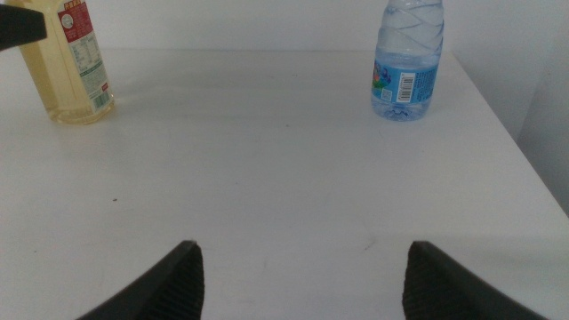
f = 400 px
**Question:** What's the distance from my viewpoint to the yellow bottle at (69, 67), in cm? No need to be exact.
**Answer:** 41 centimetres

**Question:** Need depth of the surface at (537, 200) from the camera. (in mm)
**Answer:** 330 millimetres

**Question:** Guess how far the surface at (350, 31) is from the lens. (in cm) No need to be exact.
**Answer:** 60 centimetres

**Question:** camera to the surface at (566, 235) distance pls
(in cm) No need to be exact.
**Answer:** 30 centimetres

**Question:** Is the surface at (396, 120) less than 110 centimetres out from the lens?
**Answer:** yes

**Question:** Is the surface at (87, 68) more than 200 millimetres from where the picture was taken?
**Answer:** yes

